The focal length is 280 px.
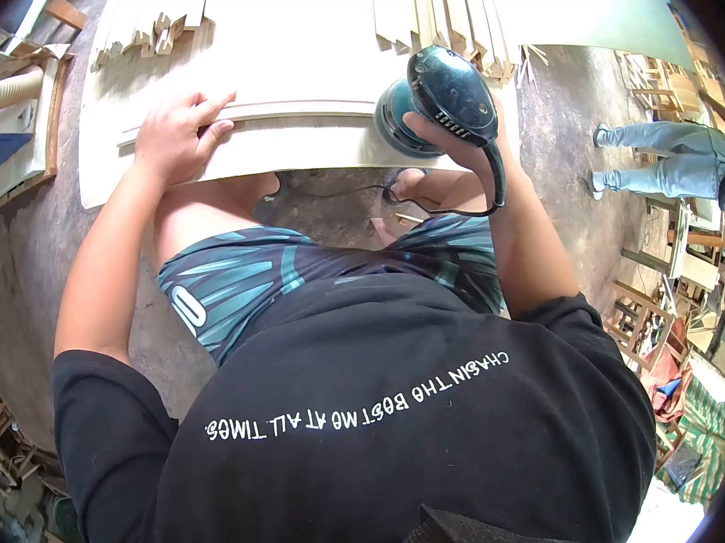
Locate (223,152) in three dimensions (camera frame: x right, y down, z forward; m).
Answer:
(-0.183, -0.161, 0.315)

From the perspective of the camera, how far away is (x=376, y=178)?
0.915 m

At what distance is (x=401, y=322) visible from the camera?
0.229 m

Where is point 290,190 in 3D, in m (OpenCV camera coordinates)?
(-0.233, -0.267, 0.870)

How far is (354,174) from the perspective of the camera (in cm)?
87.2

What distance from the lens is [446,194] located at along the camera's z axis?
55.4 centimetres

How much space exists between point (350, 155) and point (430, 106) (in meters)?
0.164

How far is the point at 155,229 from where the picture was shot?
0.318 meters

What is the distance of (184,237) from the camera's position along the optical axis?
33.3cm

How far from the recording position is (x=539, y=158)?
40.70 inches

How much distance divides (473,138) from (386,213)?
2.397 ft

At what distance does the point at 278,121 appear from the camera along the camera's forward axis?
0.321 m

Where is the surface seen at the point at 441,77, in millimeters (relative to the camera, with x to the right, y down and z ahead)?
(73, -173, 198)

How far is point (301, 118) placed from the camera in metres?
0.327
